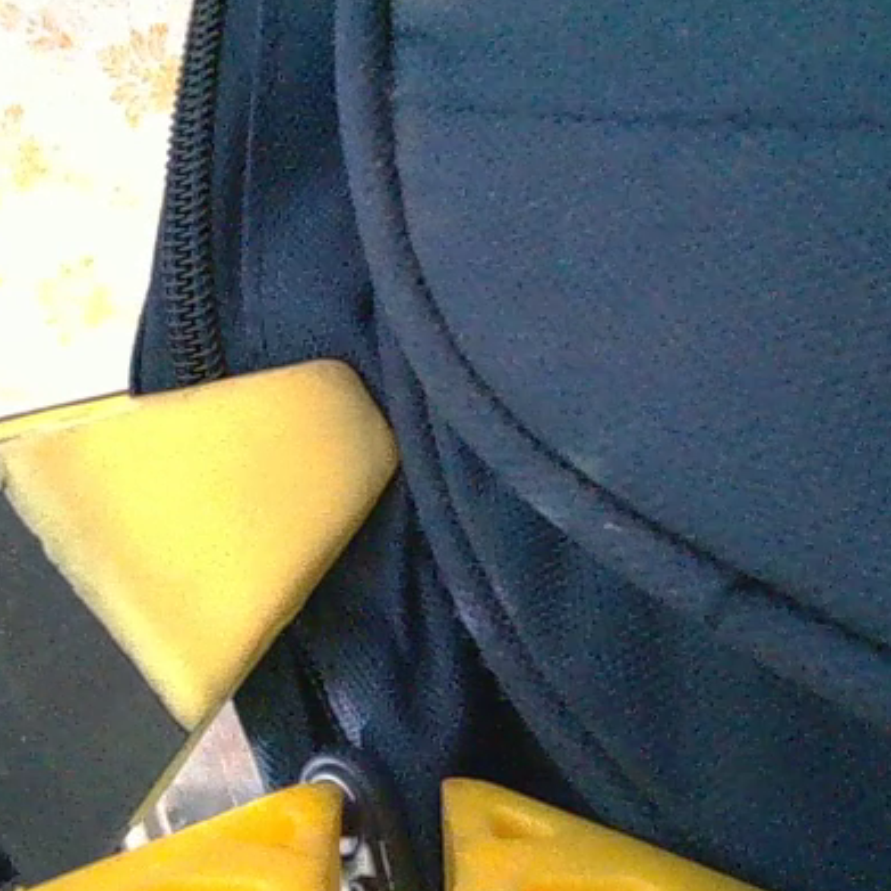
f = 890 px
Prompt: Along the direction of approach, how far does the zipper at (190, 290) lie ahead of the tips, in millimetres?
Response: 39mm.

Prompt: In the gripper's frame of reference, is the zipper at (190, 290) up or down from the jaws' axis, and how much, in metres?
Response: 0.047m up.

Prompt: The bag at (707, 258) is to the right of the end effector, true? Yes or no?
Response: Yes.

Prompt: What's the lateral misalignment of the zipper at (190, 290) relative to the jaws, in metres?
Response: 0.025m left.

